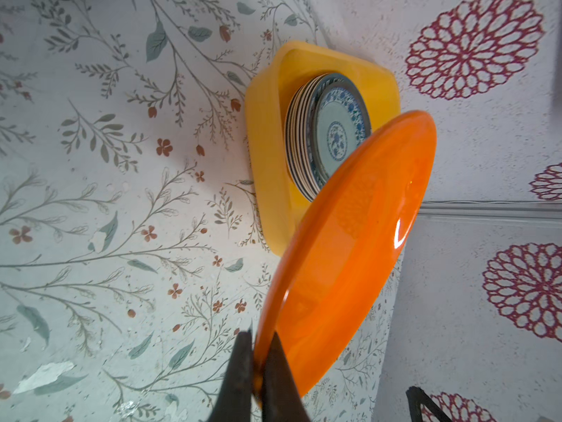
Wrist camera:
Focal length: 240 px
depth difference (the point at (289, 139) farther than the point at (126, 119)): 11.8 centimetres
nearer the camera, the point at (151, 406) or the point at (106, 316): The point at (106, 316)
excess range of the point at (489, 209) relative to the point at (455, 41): 30.3 centimetres
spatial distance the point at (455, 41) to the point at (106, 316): 60.0 centimetres
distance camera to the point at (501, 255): 68.1 centimetres
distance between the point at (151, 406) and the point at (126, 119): 25.6 centimetres
